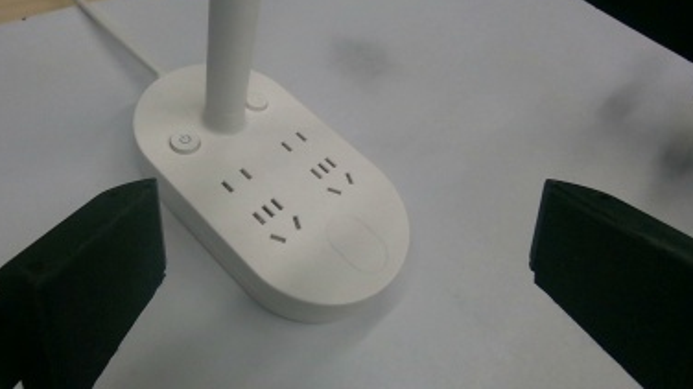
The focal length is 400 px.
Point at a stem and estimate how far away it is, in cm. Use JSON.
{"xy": [233, 37], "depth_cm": 17.7}
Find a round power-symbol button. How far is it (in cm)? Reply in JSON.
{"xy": [185, 142], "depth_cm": 21.5}
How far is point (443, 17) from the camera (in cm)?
42.0
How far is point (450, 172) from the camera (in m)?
0.29
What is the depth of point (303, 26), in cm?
35.5
